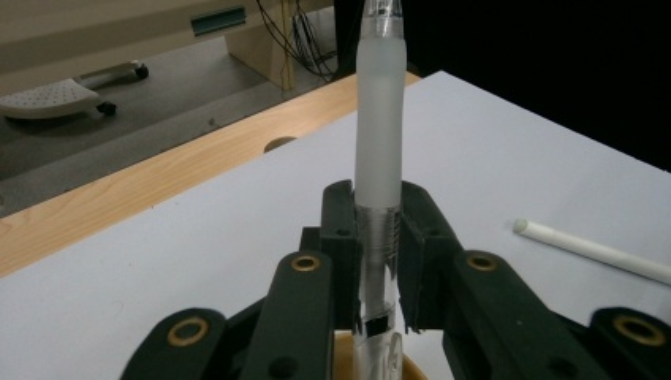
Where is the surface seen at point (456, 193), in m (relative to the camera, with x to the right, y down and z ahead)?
(0.109, 0.003, 0.312)

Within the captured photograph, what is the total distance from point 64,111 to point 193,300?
1597mm

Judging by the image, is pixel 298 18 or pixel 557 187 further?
pixel 298 18

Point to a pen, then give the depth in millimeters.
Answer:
(594, 250), 258 millimeters

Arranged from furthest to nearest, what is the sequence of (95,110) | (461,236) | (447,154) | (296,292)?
(95,110) → (447,154) → (461,236) → (296,292)

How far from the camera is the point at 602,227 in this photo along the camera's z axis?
28.5cm

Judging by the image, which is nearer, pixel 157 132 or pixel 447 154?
pixel 447 154

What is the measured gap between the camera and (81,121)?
1.50m

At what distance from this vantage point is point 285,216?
0.953 ft

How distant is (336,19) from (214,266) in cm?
132.0

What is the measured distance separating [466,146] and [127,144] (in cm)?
142.7

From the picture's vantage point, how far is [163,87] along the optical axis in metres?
1.70

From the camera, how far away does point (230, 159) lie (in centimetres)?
37.6

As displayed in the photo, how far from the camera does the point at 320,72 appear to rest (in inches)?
70.96

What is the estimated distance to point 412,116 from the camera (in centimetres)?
40.1

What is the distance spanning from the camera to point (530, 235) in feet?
0.89

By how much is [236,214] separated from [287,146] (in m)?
0.10

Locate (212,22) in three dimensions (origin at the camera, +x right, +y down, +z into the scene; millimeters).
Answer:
(-474, -644, 1314)
